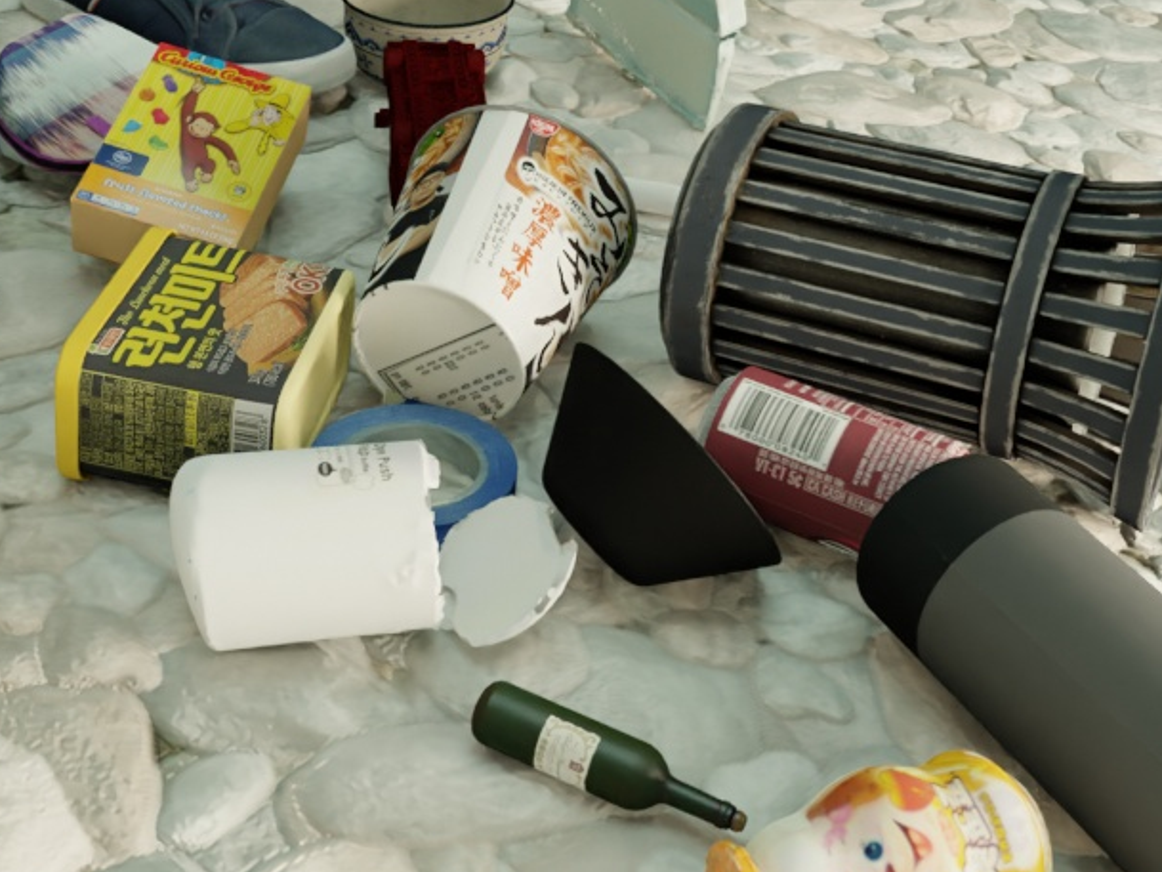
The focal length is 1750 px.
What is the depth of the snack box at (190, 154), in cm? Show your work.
Endpoints: (205, 55), (111, 262)
Physical size ~ 12.3 cm
Apparent size = sqrt((205 - 111)**2 + (262 - 55)**2) = 227 px
Depth = focal length * physical size / apparent size = 1750 * 12.3 / 227 = 94.8 cm
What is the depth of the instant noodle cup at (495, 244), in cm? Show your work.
Endpoints: (549, 116), (444, 407)
Physical size ~ 15.0 cm
Apparent size = sqrt((549 - 444)**2 + (407 - 116)**2) = 309 px
Depth = focal length * physical size / apparent size = 1750 * 15.0 / 309 = 85.0 cm
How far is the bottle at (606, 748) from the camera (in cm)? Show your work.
Endpoints: (474, 705), (745, 825)
Physical size ~ 10.7 cm
Apparent size = sqrt((745 - 474)**2 + (825 - 705)**2) = 296 px
Depth = focal length * physical size / apparent size = 1750 * 10.7 / 296 = 63.3 cm
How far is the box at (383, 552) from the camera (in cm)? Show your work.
Endpoints: (172, 552), (575, 544)
Physical size ~ 16.0 cm
Apparent size = sqrt((575 - 172)**2 + (552 - 544)**2) = 403 px
Depth = focal length * physical size / apparent size = 1750 * 16.0 / 403 = 69.5 cm
